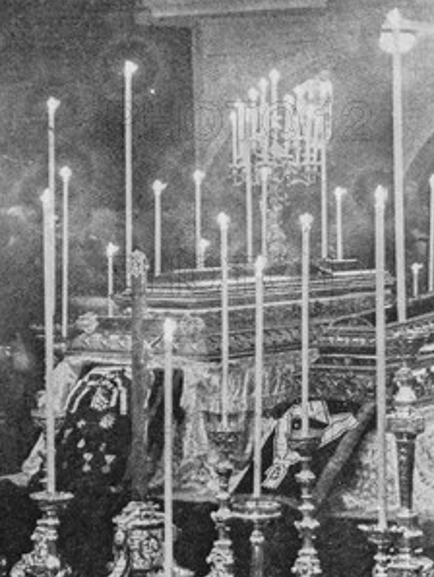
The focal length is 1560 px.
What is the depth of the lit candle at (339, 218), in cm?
627.7
